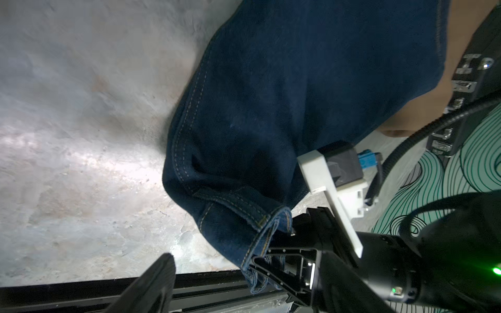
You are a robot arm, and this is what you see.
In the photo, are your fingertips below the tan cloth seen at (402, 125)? yes
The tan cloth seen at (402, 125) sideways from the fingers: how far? right 27.3 cm
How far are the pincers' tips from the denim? 17.1 cm
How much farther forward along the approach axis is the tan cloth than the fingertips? 23.6 cm
